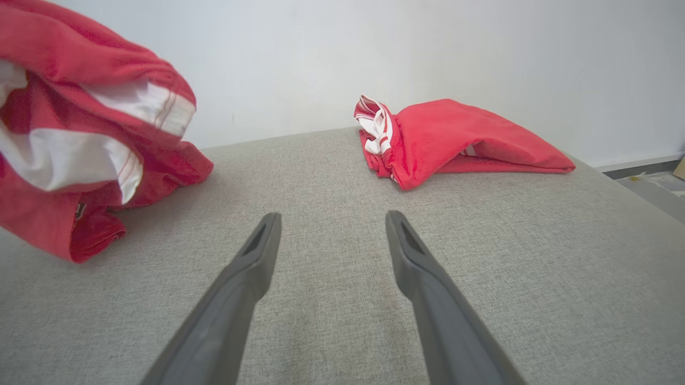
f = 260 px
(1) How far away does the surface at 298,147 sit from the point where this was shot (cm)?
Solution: ~35.6 centimeters
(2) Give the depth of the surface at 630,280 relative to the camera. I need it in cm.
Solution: ~16.0 centimeters
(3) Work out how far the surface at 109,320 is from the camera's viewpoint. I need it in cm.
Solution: ~16.5 centimeters
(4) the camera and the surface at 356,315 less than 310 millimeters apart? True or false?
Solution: True
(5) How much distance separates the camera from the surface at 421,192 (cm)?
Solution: ~24.2 centimeters
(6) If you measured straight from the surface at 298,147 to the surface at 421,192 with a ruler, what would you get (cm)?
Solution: ~18.9 centimeters
